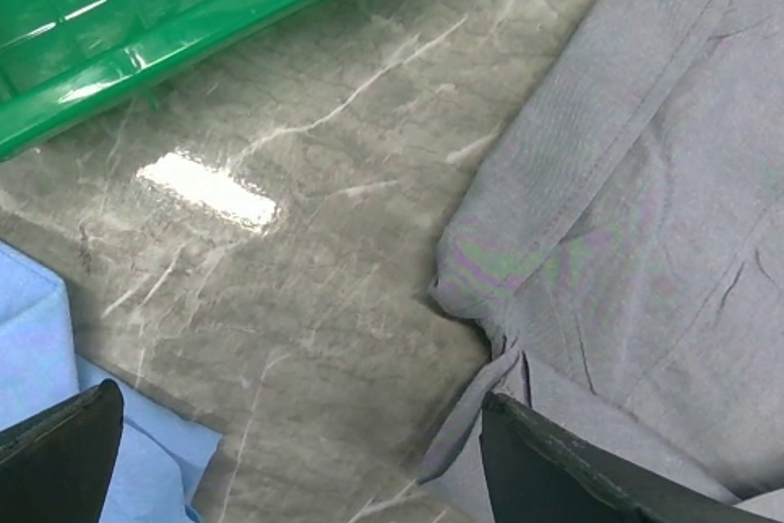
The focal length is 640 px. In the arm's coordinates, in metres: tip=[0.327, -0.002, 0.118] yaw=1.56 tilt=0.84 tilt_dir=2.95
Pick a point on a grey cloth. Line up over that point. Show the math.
Grey cloth: at (641, 249)
Going straight down, the gripper lands at: (260, 356)
Gap right in the image ≈ 0.157 m
Gap up in the image ≈ 0.045 m
Image right, in the arm's axes = (cos(yaw), sin(yaw)) = (cos(1.56), sin(1.56)) = (0.011, 1.000)
Image up, in the arm's axes = (-sin(yaw), cos(yaw)) = (-1.000, 0.011)
Move = gap right × image right + gap up × image up = 0.157 × (0.011, 1.000) + 0.045 × (-1.000, 0.011) = (-0.043, 0.157) m
Goal = tip + move = (0.327, -0.002) + (-0.043, 0.157) = (0.284, 0.155) m
Distance to move = √((-0.043)² + 0.157²) = 0.163 m
Lined up before the move (within 0.02 m)? 0.163 ≥ 0.02, so no
